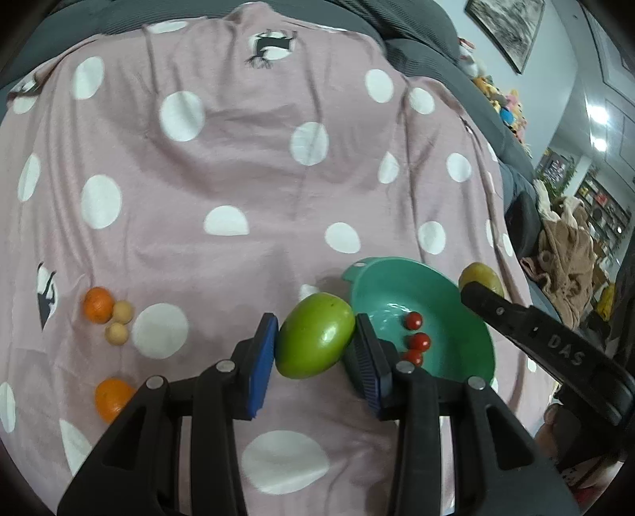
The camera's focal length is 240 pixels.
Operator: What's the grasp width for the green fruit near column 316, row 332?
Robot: 2.9 centimetres
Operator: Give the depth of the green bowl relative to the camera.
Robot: 32.3 centimetres
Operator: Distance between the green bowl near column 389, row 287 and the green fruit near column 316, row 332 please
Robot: 24.4 centimetres
